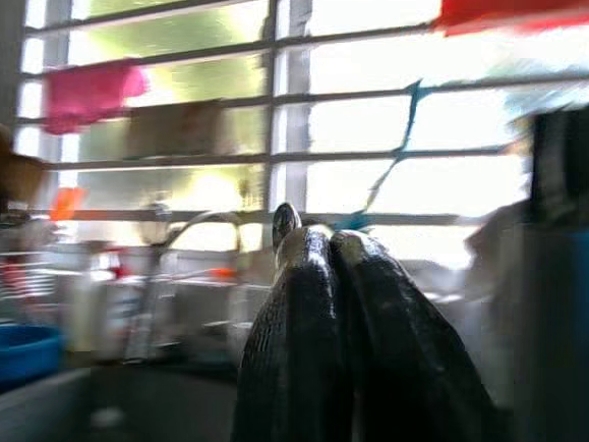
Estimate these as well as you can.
Input: Tell me the distance between the camera and the spot at pixel (174, 288).
Options: 470 mm | 718 mm | 1096 mm | 308 mm
Output: 718 mm
Input: If I'm looking through this camera, how far away is the spot at pixel (37, 120)?
Options: 475 mm | 835 mm
Output: 835 mm
Input: Which one is more distant from the lens: the spot at pixel (96, 97) or the spot at pixel (306, 213)?
Options: the spot at pixel (96, 97) | the spot at pixel (306, 213)
Output: the spot at pixel (96, 97)
